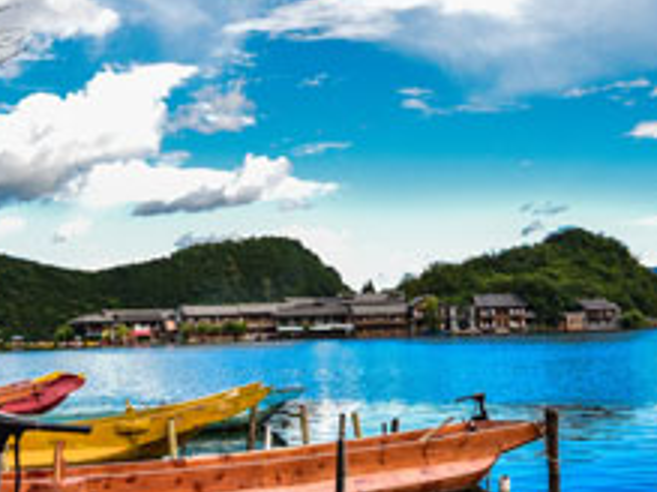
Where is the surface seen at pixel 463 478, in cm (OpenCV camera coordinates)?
(349, 591, 2562)

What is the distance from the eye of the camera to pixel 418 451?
24955 millimetres

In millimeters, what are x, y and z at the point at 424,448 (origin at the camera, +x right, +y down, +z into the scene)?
(2440, 5005, 25026)

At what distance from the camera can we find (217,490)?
21231 mm

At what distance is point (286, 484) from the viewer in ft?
73.5

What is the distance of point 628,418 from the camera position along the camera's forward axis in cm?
4531

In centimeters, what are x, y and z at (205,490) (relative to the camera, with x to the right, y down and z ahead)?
(-238, 493, 2112)

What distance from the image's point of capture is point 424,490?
2480 centimetres

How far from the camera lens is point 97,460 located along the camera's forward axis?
26.5 meters

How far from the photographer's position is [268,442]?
42252 millimetres

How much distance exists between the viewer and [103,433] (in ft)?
89.2

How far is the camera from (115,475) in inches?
796
